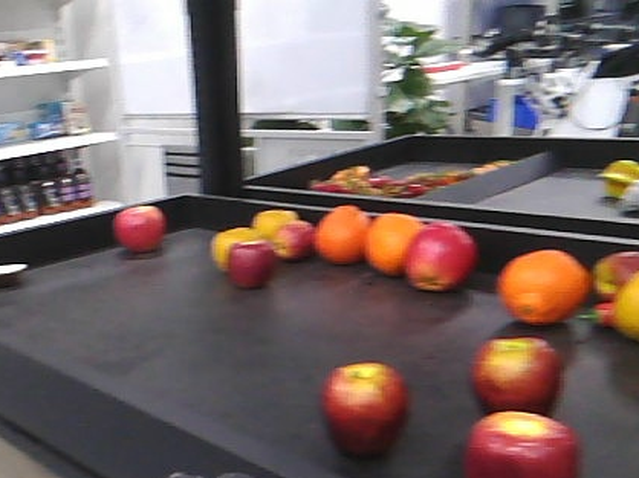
Q: Tell me how wide the dark red apple at (139, 225) is. I need it in m.
A: roughly 0.1 metres
Q: depth of the dark red apple at (139, 225)
I need it in m.
A: roughly 1.4 metres
